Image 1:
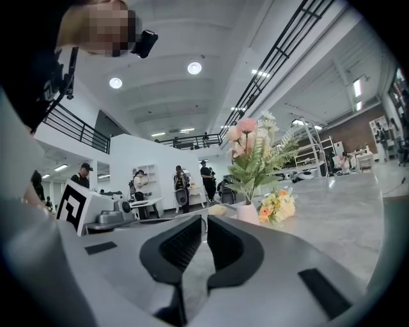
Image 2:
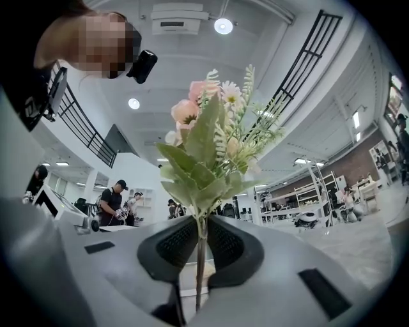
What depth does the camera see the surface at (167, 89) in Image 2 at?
3.6 m

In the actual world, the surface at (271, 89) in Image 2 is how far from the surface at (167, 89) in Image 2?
4.2 m

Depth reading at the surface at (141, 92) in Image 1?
3.8 m

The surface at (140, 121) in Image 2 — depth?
4.9 m

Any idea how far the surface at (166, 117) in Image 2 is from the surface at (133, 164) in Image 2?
3.2 m

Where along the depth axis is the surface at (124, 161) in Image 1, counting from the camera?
3.2 m

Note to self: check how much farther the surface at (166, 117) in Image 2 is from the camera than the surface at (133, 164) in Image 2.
1.5 m

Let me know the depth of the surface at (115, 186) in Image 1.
3.0 m

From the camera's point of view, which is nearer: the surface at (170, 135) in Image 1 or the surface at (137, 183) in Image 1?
the surface at (137, 183) in Image 1

